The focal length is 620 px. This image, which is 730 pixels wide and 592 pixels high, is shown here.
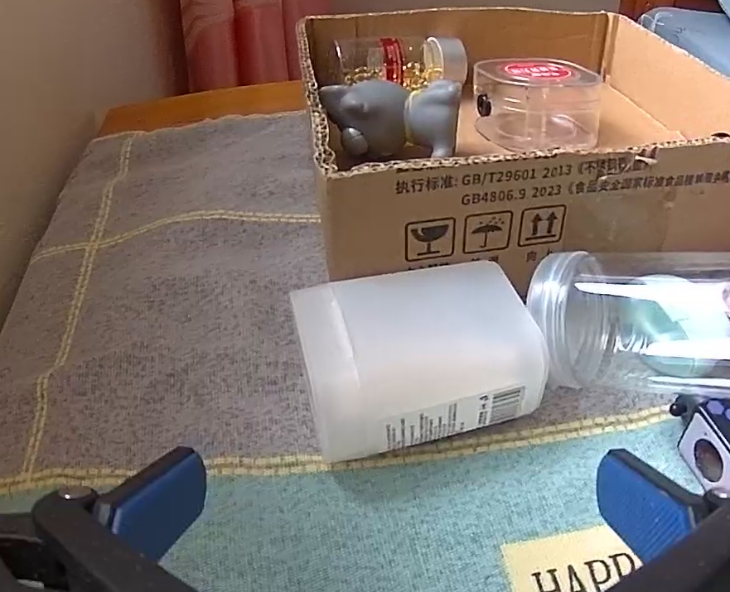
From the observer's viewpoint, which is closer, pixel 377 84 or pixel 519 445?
pixel 519 445

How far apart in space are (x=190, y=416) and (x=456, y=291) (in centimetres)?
11.5

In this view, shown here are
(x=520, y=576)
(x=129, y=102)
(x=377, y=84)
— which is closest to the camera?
(x=520, y=576)

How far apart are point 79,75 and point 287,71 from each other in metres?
0.41

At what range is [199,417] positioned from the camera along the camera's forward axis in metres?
0.23

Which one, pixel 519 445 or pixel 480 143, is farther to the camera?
pixel 480 143

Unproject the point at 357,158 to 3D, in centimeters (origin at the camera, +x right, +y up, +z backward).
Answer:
(-0.5, 7.6, -33.8)

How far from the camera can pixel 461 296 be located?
0.737ft

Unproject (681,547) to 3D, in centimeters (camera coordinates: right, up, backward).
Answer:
(4.4, -3.5, -7.3)

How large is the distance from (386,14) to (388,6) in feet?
3.41

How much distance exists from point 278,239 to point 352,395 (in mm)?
139

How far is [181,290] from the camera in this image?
0.29 m

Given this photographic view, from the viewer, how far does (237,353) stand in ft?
0.85

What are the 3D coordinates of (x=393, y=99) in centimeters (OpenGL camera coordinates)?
(1.4, 10.4, -31.5)

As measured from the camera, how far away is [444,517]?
0.658 feet

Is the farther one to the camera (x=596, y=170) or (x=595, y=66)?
(x=595, y=66)

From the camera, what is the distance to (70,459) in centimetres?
21.9

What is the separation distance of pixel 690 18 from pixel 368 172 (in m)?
1.25

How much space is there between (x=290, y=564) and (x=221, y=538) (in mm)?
26

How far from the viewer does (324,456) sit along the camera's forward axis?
0.684 feet

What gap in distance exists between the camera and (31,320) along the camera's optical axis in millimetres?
283

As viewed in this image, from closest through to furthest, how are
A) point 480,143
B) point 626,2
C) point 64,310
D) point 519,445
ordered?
point 519,445, point 64,310, point 480,143, point 626,2

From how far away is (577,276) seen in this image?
0.718 ft
